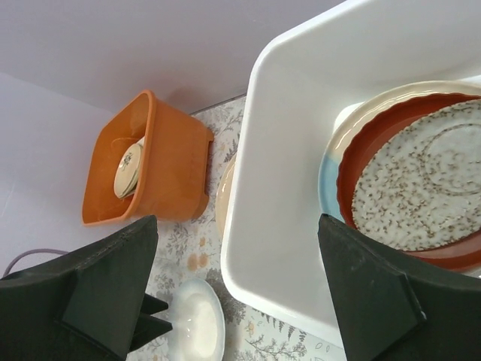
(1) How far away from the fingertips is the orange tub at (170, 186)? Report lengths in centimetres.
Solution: 44.6
